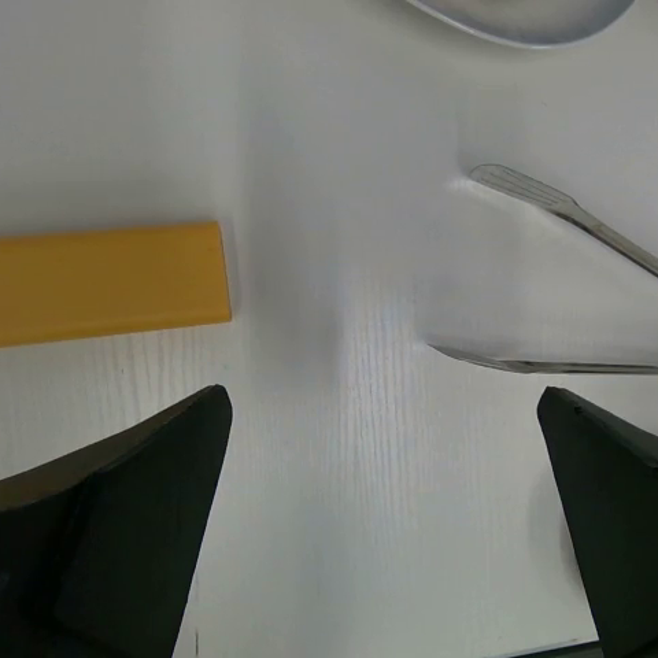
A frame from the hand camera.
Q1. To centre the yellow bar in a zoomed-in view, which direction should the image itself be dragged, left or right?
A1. Right

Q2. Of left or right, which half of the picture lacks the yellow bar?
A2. Right

